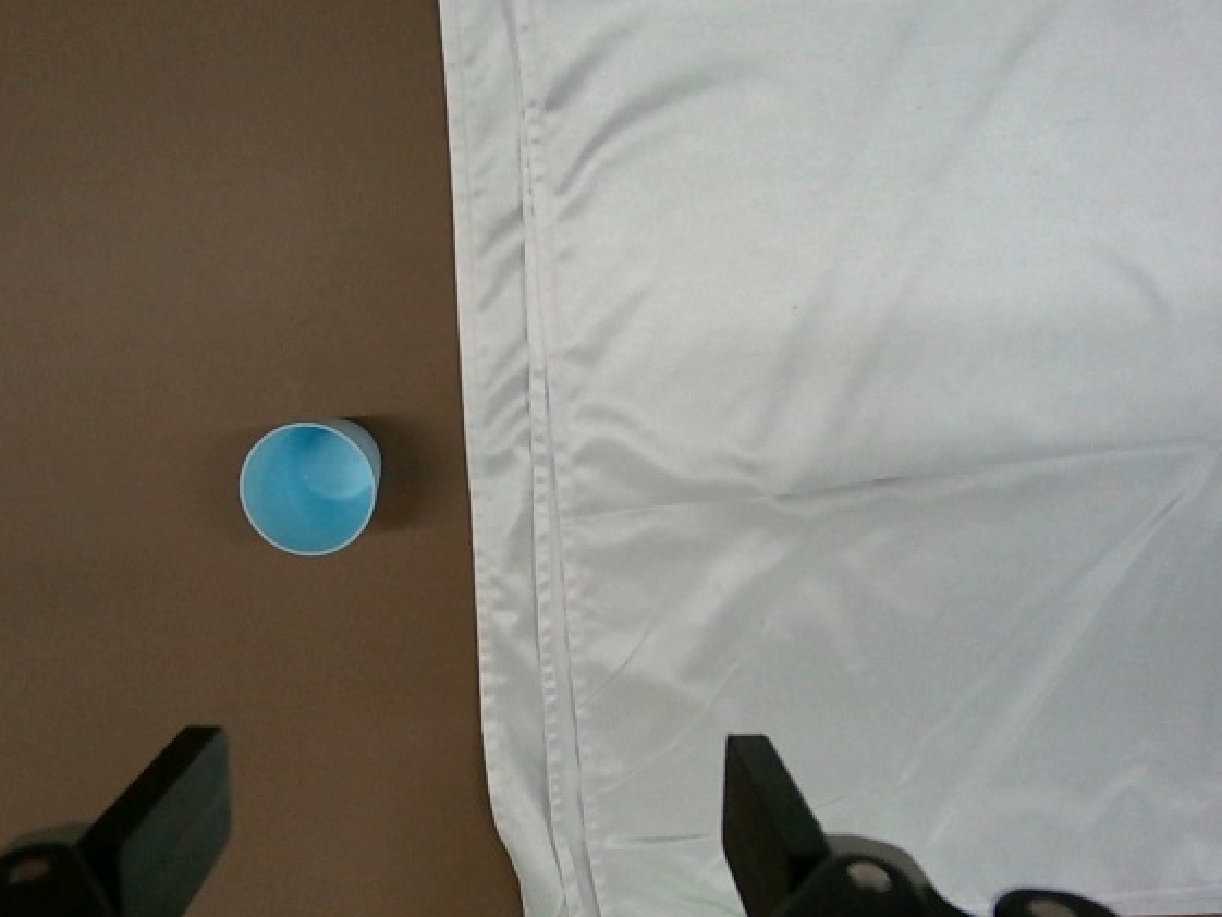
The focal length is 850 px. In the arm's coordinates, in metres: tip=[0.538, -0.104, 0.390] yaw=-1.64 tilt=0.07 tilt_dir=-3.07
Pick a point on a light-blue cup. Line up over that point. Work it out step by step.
Light-blue cup: pixel (310, 478)
Where the gripper would land: (509, 452)
Gap right in the image ≈ -0.131 m
Gap up in the image ≈ -0.014 m
Image right, in the arm's axes = (cos(yaw), sin(yaw)) = (cos(-1.64), sin(-1.64)) = (-0.069, -0.998)
Image up, in the arm's axes = (-sin(yaw), cos(yaw)) = (0.998, -0.069)
Move = gap right · image right + gap up · image up = -0.131 · (-0.069, -0.998) + (-0.014) · (0.998, -0.069) = (-0.005, 0.132) m
New position = tip + move = (0.538, -0.104) + (-0.005, 0.132) = (0.533, 0.028) m
Distance to move = √((-0.005)² + 0.132²) = 0.132 m
Lined up to begin with (within 0.02 m)? 0.132 ≥ 0.02, so no
